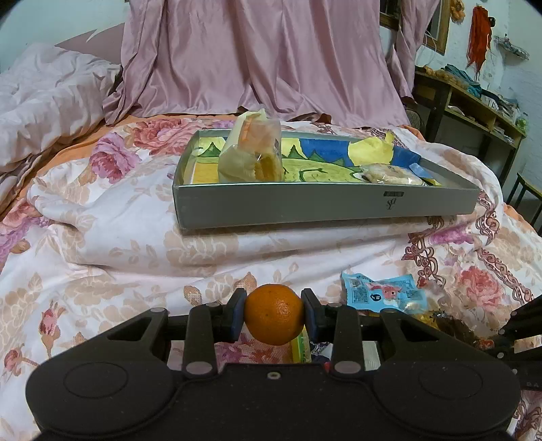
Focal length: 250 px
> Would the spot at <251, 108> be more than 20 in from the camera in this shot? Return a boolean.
True
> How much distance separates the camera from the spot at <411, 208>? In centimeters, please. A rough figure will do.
I'd estimate 23 cm.
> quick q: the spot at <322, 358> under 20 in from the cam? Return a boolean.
True
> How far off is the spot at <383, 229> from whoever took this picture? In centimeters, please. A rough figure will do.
About 25 cm from the camera.
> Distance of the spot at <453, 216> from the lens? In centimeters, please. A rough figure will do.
Roughly 29 cm from the viewpoint.
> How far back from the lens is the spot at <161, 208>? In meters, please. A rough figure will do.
Around 0.21 m.
